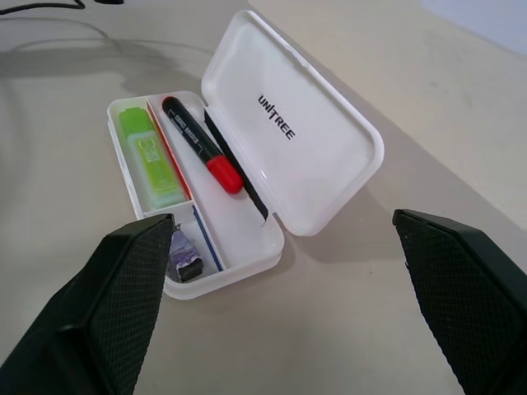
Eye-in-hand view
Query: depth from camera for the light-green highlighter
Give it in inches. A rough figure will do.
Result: 10 in
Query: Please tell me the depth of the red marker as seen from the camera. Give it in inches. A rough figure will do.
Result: 11 in
